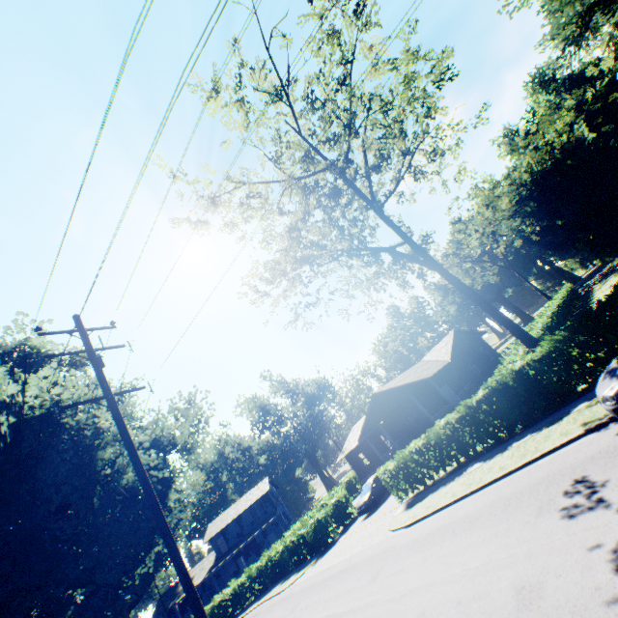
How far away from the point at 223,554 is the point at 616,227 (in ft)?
227

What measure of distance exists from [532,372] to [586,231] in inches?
1602

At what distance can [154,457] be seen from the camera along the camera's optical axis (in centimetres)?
1838

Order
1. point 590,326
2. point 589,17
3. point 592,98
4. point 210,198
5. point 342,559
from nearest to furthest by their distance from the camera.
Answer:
point 590,326, point 210,198, point 342,559, point 589,17, point 592,98

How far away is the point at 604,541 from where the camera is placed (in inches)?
220

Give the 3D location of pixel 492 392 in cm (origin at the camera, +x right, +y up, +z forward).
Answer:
(849, -385, 1426)

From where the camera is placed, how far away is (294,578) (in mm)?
22859

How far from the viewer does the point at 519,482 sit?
9977 millimetres

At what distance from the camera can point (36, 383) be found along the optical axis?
14.7 m

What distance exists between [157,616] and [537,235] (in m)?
75.6

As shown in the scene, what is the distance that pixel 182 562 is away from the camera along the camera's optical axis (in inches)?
259

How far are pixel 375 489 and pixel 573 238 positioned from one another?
4764 centimetres

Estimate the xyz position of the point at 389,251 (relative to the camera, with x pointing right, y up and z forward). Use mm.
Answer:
(5317, 3788, 20375)

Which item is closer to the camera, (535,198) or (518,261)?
(535,198)

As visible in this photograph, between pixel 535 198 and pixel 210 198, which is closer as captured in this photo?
pixel 210 198

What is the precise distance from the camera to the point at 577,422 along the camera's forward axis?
10.2m

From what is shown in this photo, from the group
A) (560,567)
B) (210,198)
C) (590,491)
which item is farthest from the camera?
(210,198)

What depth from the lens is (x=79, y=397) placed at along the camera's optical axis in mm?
15695

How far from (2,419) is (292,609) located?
1751 cm

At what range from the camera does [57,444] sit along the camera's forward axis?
15.0m

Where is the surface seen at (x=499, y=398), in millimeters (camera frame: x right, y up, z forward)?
(8718, -4083, 14125)

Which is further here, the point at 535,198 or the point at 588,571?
the point at 535,198

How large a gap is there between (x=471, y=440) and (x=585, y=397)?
558 cm
